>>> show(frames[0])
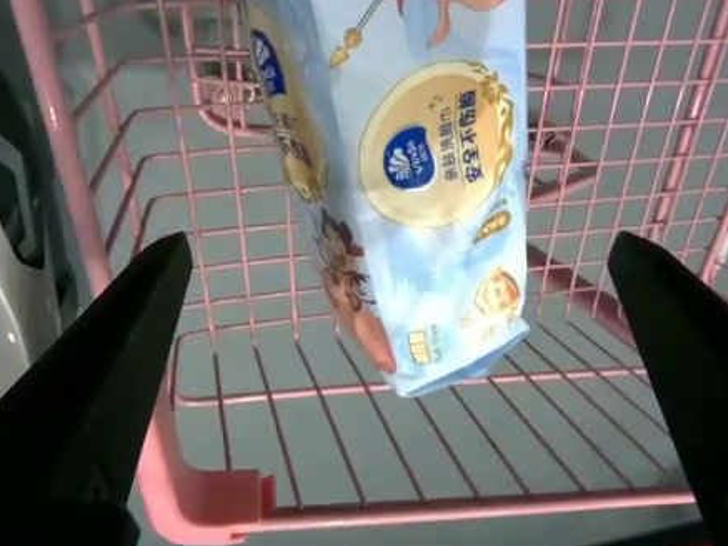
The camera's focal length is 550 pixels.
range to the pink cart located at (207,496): 0.229 metres
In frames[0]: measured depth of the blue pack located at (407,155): 0.183 metres
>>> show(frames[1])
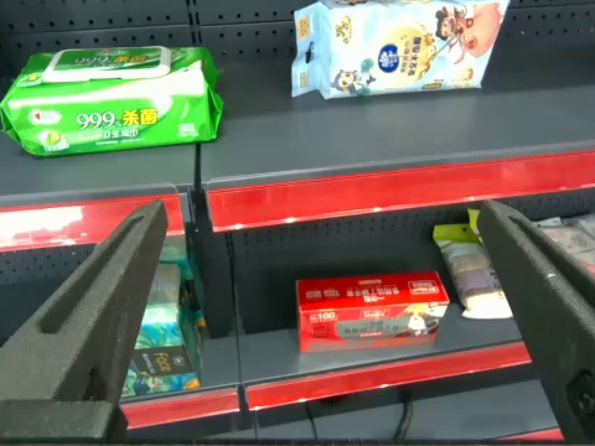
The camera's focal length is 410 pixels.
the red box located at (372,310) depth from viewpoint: 0.635 metres
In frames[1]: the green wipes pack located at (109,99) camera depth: 0.386 metres
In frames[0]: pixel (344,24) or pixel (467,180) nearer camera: pixel (344,24)
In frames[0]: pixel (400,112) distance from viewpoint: 0.174 metres
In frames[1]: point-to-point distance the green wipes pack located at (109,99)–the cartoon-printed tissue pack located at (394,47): 0.313 metres
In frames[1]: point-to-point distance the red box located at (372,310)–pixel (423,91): 0.327 metres
